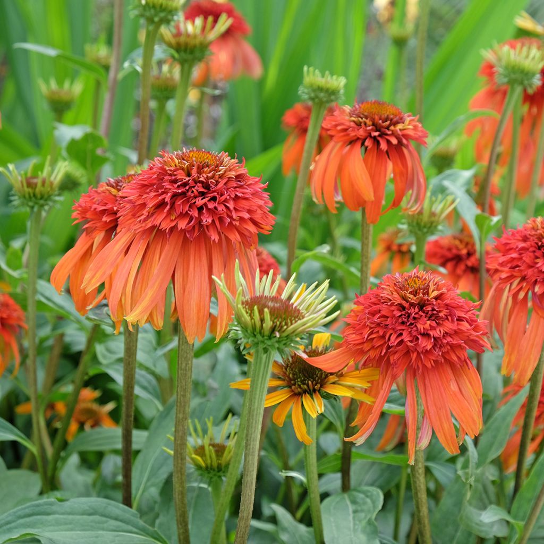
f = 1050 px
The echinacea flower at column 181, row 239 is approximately 3.7in in width.
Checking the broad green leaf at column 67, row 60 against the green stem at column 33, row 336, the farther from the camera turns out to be the broad green leaf.
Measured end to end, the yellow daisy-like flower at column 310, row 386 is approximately 3.0in.
